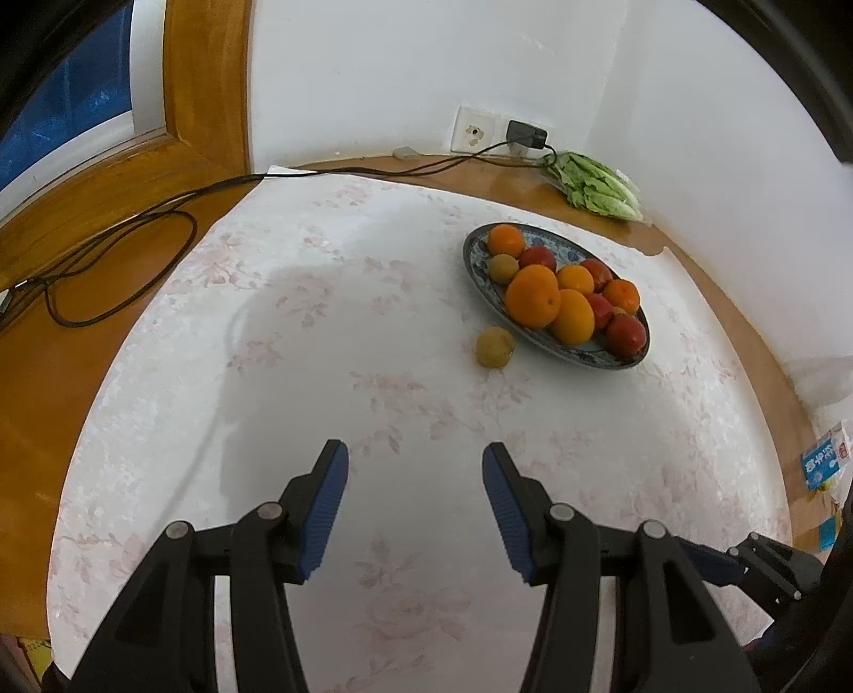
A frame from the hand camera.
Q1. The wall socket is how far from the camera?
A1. About 45.8 cm.

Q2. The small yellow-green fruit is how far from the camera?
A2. About 18.3 cm.

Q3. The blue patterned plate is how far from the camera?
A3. About 25.0 cm.

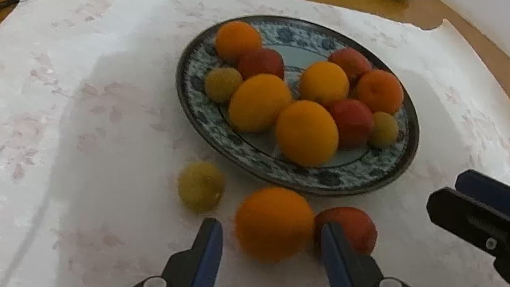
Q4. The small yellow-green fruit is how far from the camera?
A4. About 14.1 cm.

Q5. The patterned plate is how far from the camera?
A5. About 18.6 cm.

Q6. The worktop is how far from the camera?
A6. About 14.3 cm.

